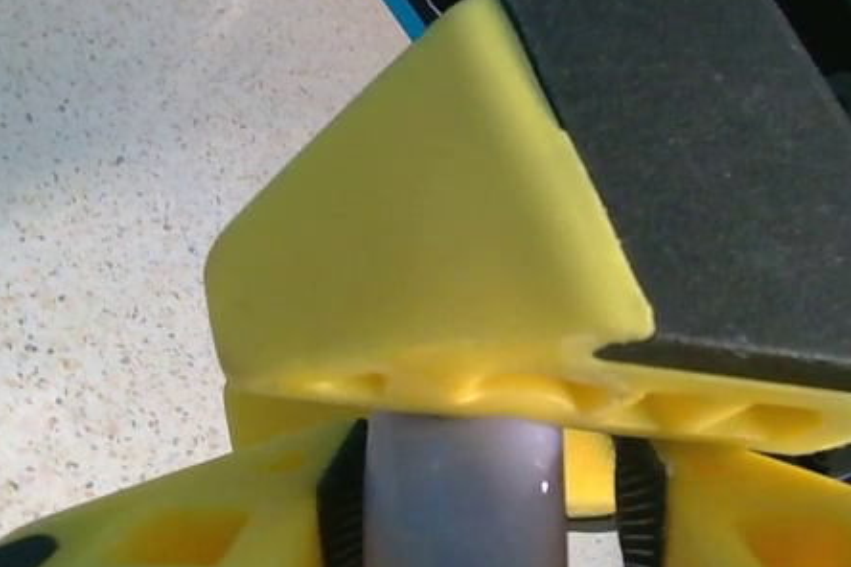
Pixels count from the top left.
Determine the left-right offset of the lilac case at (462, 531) from the fingertips. -> left: 3 millimetres
